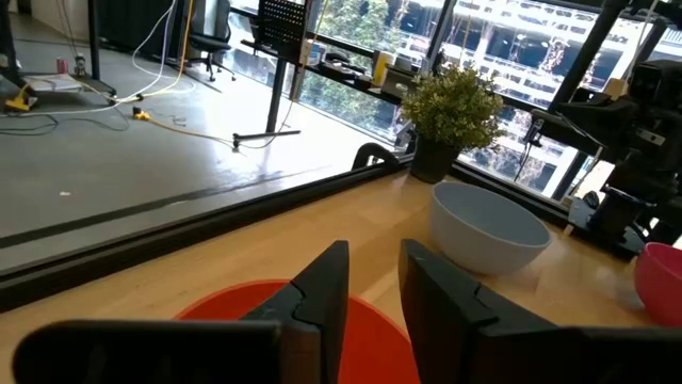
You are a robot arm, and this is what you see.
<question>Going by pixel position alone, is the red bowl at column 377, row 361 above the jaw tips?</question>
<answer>No</answer>
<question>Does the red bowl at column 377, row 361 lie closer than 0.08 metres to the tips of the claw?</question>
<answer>No</answer>
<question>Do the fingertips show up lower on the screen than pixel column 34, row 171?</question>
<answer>Yes</answer>
